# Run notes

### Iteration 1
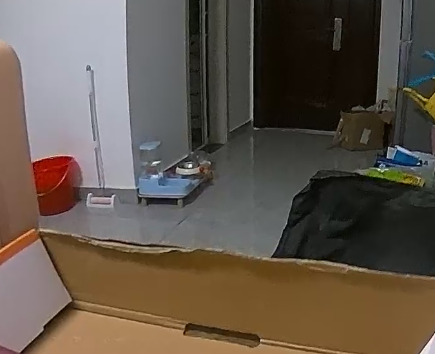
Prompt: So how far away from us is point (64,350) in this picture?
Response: It's 0.33 m away.

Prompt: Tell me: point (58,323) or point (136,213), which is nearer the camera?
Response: That's point (58,323).

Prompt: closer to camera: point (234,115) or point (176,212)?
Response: point (176,212)

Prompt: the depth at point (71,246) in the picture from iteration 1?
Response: Maybe 0.36 m.


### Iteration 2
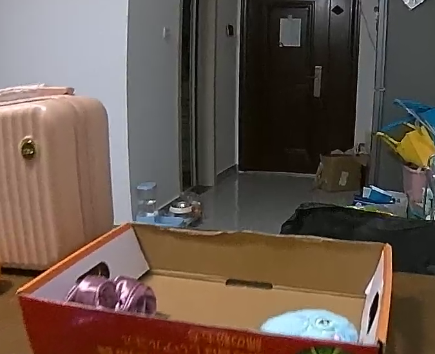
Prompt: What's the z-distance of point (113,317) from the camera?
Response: Estimated at 0.37 m.


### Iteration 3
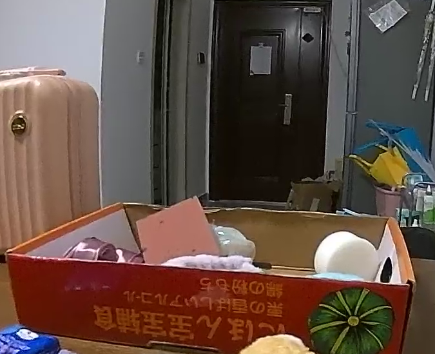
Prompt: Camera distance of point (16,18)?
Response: It's about 2.90 m away.

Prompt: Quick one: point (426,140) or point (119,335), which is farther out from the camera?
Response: Point (426,140), I'd say.

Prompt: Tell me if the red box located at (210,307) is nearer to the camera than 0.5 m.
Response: Yes.


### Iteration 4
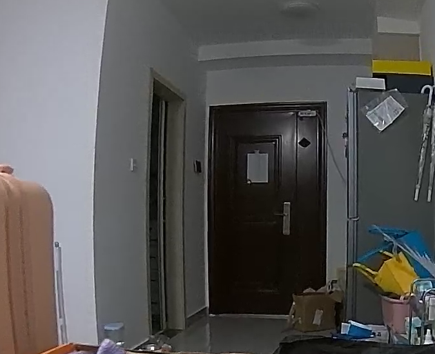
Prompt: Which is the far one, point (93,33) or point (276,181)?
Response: Point (276,181) lies farther out.

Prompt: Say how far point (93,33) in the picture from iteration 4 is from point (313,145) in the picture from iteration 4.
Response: About 2.56 m apart.

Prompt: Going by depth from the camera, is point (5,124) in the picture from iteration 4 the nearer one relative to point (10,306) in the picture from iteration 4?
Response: No.

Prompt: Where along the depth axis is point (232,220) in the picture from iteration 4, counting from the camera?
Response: About 4.79 m from the camera.

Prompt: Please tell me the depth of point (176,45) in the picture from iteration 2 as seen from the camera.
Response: Looks like 3.53 m.

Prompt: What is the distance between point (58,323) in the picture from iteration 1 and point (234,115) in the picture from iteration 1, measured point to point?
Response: approx 4.08 m

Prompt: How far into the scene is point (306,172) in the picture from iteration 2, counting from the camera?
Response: I'd estimate 4.92 m.

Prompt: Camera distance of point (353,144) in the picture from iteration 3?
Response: It's 2.97 m away.

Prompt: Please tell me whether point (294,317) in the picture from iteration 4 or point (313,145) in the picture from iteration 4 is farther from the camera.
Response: Point (313,145) in the picture from iteration 4 is the farther one.

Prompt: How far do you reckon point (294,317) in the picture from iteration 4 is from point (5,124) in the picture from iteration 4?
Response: Close to 2.83 m.

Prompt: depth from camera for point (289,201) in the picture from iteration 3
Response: Looks like 4.44 m.

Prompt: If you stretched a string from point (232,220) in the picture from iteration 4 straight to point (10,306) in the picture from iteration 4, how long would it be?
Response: Straight line: 4.38 m.

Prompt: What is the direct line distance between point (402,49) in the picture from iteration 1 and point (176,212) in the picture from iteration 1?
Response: Close to 1.58 m.

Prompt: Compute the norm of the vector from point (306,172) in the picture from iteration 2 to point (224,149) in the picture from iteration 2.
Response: About 0.89 m.

